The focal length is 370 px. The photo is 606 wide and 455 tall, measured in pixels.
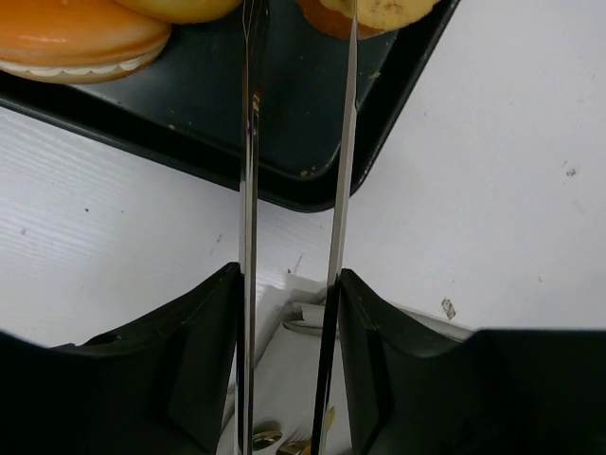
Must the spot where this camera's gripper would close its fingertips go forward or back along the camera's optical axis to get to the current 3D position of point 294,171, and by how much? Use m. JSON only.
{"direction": "forward", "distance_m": 0.097}

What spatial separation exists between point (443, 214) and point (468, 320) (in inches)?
5.47

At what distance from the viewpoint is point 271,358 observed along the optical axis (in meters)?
0.288

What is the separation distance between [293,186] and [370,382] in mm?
183

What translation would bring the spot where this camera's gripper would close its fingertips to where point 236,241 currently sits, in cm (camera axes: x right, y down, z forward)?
(-4.0, -1.0, 10.8)

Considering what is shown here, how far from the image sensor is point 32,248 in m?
0.217

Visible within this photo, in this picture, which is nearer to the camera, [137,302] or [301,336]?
[137,302]

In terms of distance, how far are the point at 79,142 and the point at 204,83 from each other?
0.249 ft

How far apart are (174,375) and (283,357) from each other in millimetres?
230

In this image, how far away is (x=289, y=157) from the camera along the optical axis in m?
0.242

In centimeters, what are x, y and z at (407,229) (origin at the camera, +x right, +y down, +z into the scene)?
(8.5, -0.1, 30.1)

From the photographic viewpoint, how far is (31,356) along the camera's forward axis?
0.133 feet

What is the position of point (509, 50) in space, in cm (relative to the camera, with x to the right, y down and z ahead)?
(14.5, -12.7, 25.9)

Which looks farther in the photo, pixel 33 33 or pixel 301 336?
pixel 301 336

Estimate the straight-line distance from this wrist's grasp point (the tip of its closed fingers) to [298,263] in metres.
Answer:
0.133

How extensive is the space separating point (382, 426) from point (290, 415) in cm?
30.9

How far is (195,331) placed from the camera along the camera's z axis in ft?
0.290

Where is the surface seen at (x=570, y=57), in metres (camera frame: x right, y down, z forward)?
(0.201, -0.130, 0.277)

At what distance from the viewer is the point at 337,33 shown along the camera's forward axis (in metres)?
0.207

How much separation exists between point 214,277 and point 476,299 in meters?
0.321

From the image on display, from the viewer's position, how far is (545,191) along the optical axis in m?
0.333

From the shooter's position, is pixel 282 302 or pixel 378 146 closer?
pixel 378 146

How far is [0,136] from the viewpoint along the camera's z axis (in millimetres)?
189

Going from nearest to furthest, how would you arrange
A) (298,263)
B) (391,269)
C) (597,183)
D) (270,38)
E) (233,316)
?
(233,316)
(270,38)
(298,263)
(391,269)
(597,183)

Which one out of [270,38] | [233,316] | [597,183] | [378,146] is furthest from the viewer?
[597,183]

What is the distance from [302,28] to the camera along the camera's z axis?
21.1cm

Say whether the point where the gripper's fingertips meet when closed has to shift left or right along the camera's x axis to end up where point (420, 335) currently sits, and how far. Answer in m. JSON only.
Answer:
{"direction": "right", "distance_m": 0.031}
